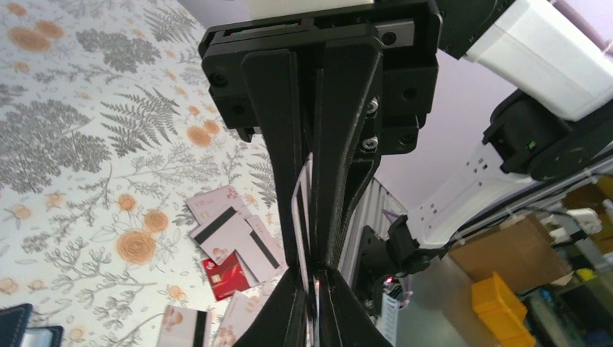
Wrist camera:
- Measure the sideways offset of the red card from the jaws.
- left: 11.0cm
- How far must I push the gripper forward so the fingertips line up with the red card?
- about 23.6cm
